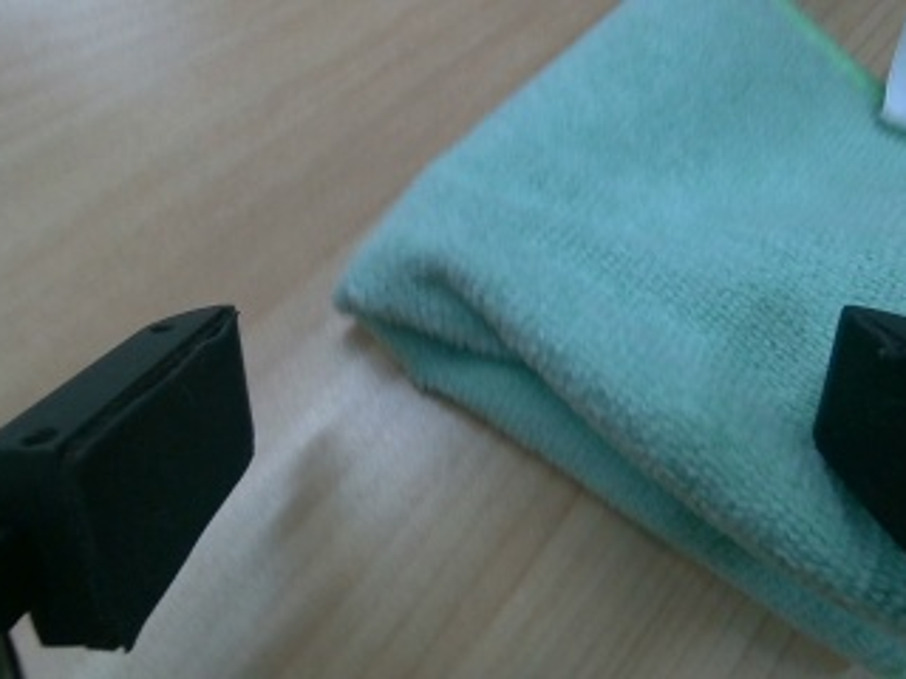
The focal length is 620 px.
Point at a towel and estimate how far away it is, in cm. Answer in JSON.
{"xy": [601, 281], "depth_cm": 9.9}
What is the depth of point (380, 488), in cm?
12.0
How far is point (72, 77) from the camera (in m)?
0.15
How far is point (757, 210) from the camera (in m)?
0.11
